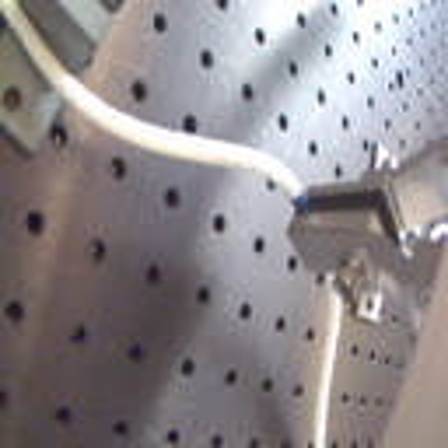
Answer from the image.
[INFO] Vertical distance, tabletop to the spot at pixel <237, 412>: 0 mm
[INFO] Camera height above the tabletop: 125 mm
